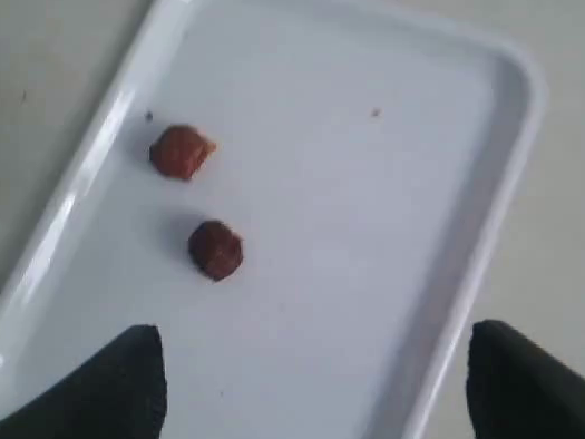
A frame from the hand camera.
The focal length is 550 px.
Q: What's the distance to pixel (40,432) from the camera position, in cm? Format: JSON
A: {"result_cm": 7.8}
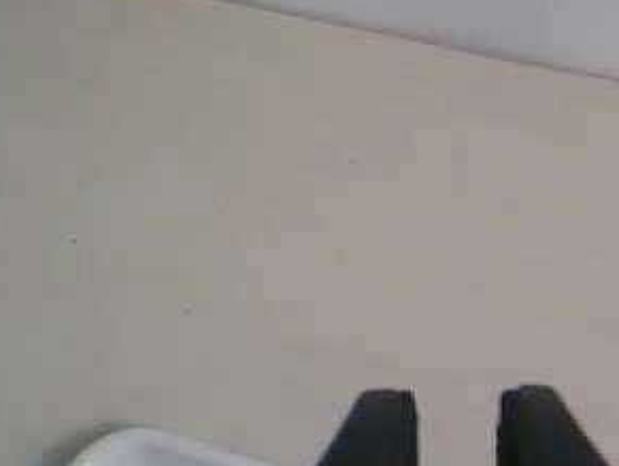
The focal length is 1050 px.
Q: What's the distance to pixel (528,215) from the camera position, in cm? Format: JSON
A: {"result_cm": 52.7}
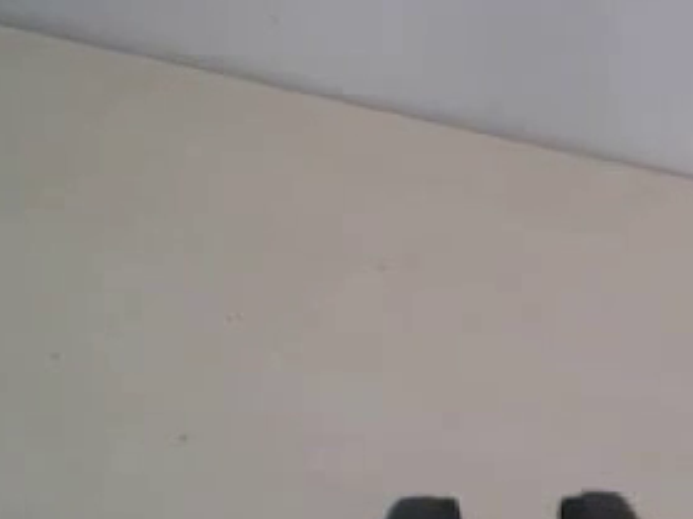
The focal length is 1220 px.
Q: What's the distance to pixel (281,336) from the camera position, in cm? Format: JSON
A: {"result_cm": 53.9}
